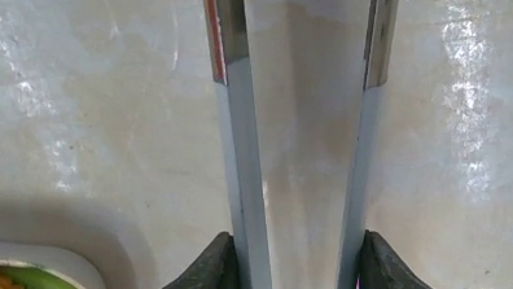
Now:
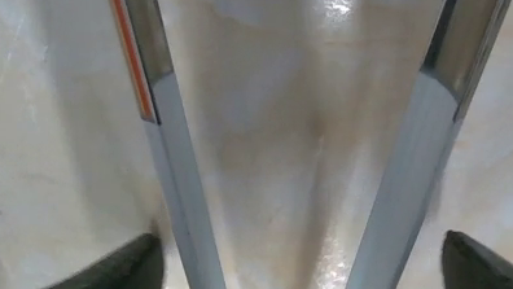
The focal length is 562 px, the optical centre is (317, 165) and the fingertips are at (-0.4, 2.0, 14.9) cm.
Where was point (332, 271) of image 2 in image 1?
[435, 252]
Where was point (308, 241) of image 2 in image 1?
[410, 222]
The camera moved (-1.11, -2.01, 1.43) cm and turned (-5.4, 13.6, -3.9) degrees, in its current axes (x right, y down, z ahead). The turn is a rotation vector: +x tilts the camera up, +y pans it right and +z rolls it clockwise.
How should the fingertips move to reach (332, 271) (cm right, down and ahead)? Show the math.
Match in image 1: (435, 252)
Lens distortion: small
Without the rotation = (435, 252) rotated by (5.4, -13.6, 3.9) degrees = (295, 200)
Parallax in y = 200 - 271 = -71 px
Pixels from centre = 200 - 165 = 35 px
Depth = (focal length * move down - pixels from centre * move ahead) / parallax = (562 * (-2.01) - 35 * 1.43) / (-71) = (-1129.62 - 50.05) / (-71) = -1179.67 / (-71) = 16.6 cm
Right of the camera = (x - centre x) * depth / focal length = (332 - 317) * 16.6 / 562 = 0.4 cm
Down from the camera = (y - centre y) * depth / focal length = (271 - 165) * 16.6 / 562 = 3.1 cm
From the fingertips = (right, down, depth) - fingertips = (0.4, 3.1, 16.6) - (-0.4, 2.0, 14.9) = (0.8, 1.1, 1.7) cm
Would closing now pinch that exact spot? no
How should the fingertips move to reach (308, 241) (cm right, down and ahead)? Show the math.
Match in image 1: (410, 222)
Lens distortion: small
Without the rotation = (410, 222) rotated by (5.4, -13.6, 3.9) degrees = (273, 170)
Parallax in y = 170 - 241 = -71 px
Pixels from centre = 170 - 165 = 5 px
Depth = (focal length * move down - pixels from centre * move ahead) / parallax = (562 * (-2.01) - 5 * 1.43) / (-71) = (-1129.62 - 7.15) / (-71) = -1136.77 / (-71) = 16.0 cm
Right of the camera = (x - centre x) * depth / focal length = (308 - 317) * 16.0 / 562 = -0.3 cm
Down from the camera = (y - centre y) * depth / focal length = (241 - 165) * 16.0 / 562 = 2.2 cm
From the fingertips = (right, down, depth) - fingertips = (-0.3, 2.2, 16.0) - (-0.4, 2.0, 14.9) = (0.1, 0.2, 1.1) cm
Would closing now pinch that exact spot? maybe
